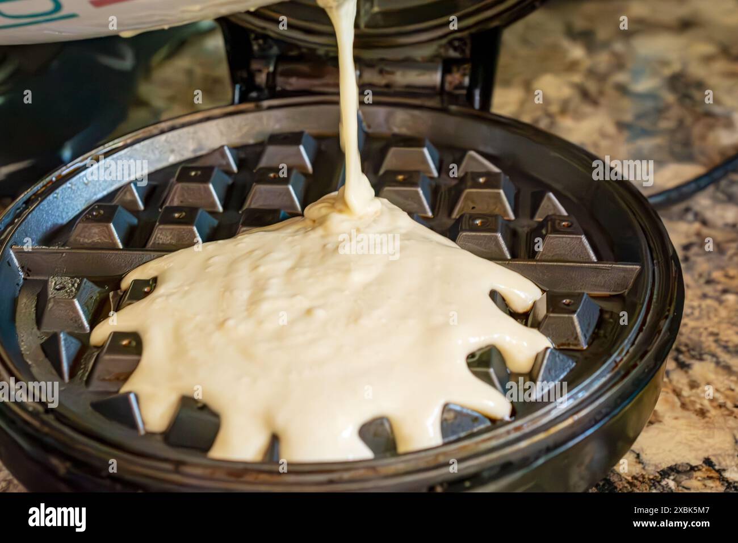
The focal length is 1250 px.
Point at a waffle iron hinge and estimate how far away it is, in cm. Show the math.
Position in the image: (372, 72)
Edges: (230, 66), (494, 75)
Apparent span = √((494 − 230)² + (75 − 66)²) = 264 px
Real span ≈ 9.8 cm
Distance = focal length × real span / apparent span = 1250 × 9.8 / 264 = 46.4 cm
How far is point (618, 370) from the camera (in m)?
0.354
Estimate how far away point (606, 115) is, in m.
0.551
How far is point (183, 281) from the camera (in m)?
0.395
